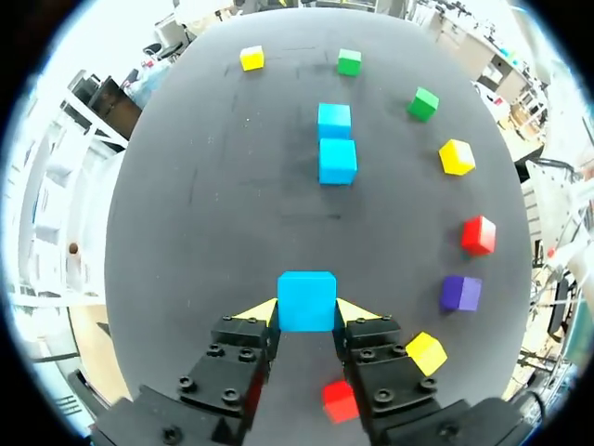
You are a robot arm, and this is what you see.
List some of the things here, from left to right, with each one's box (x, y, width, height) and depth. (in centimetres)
yellow cube: [406, 332, 41, 44]; 11.9 cm
green cube: [407, 87, 32, 35]; 16.7 cm
yellow cube: [439, 139, 36, 37]; 15.2 cm
purple cube: [441, 276, 41, 35]; 12.9 cm

